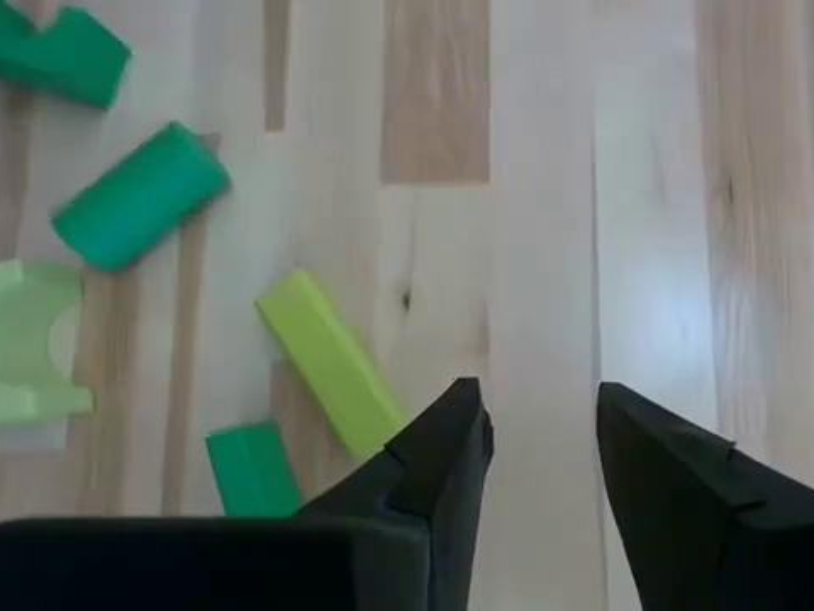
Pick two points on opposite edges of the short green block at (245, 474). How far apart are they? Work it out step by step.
Real size ≈ 2.6 cm
Edges: (215, 483), (289, 462)
Size in the image = √((289 - 215)² + (483 - 462)²) = 77 px
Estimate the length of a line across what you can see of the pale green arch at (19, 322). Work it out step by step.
Real size ≈ 6.1 cm
Edges: (16, 260), (25, 423)
Size in the image = √((25 - 16)² + (423 - 260)²) = 163 px
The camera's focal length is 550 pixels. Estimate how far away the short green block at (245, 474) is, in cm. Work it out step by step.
Distance from the camera = focal length × real size / size in the image = 550 × 2.6 / 77 = 18.6 cm
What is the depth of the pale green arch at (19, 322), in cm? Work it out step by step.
Distance from the camera = focal length × real size / size in the image = 550 × 6.1 / 163 = 20.6 cm
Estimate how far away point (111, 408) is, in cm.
22.7
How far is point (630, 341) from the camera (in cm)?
21.6
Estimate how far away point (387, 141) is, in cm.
23.4
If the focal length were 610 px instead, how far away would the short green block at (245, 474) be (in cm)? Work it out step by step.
Distance from the camera = focal length × real size / size in the image = 610 × 2.6 / 77 = 20.6 cm
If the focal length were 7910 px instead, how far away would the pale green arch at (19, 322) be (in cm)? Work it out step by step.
Distance from the camera = focal length × real size / size in the image = 7910 × 6.1 / 163 = 296.0 cm
